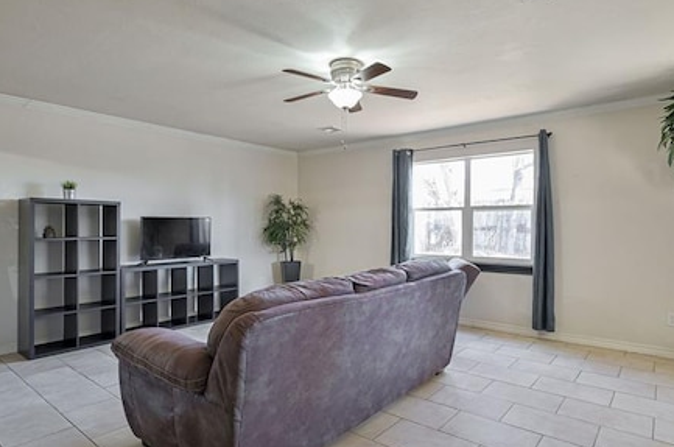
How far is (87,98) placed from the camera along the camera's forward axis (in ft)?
13.7

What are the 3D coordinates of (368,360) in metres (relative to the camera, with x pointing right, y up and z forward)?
(0.19, -0.81, 2.55)

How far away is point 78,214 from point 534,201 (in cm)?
485

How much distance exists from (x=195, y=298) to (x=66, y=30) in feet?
11.5

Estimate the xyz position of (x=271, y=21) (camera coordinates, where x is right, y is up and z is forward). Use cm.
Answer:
(-39, 121, 258)

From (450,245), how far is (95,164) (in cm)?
426

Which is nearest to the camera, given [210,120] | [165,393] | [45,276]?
[165,393]

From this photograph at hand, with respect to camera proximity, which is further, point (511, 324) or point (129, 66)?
point (511, 324)

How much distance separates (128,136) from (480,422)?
463cm

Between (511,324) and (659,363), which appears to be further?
(511,324)

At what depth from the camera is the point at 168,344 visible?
2.14 metres

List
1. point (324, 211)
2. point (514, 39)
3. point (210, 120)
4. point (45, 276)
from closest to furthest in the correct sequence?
point (514, 39) → point (45, 276) → point (210, 120) → point (324, 211)

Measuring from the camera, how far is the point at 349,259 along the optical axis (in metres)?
6.39

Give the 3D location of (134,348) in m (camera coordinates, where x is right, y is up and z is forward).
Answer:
(-1.03, -0.64, 2.22)

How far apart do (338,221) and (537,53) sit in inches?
156

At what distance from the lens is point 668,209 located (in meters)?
3.94

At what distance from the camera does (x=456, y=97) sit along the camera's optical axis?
13.3 ft

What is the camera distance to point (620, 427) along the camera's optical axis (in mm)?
2662

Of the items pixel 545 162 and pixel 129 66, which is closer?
pixel 129 66

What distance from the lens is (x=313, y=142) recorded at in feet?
20.5

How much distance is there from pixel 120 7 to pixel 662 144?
4.11 m

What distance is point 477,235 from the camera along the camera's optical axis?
17.2ft

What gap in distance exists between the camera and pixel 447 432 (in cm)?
262
